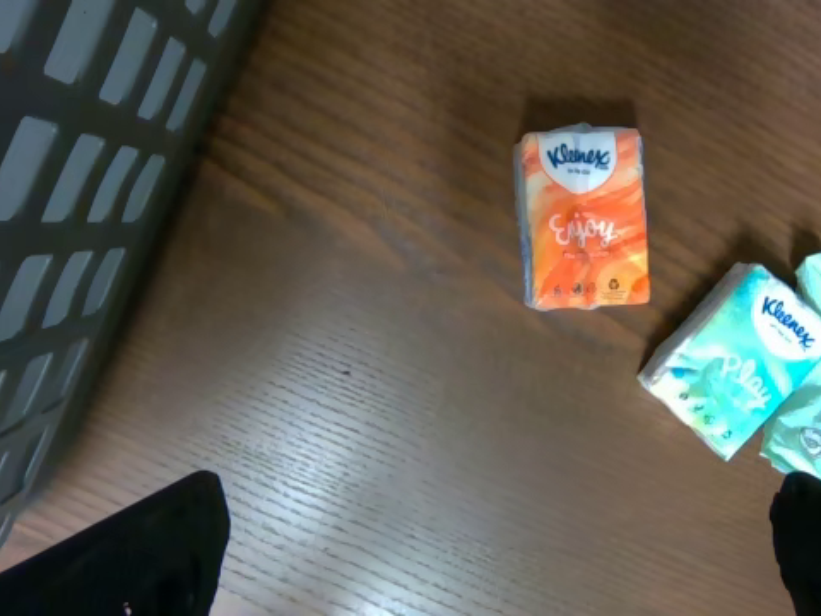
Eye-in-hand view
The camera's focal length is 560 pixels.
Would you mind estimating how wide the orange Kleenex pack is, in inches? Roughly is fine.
2
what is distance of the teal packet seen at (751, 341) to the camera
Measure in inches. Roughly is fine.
9
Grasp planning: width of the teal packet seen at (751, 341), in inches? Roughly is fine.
3
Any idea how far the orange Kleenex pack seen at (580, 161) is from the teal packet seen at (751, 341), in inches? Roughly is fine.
4
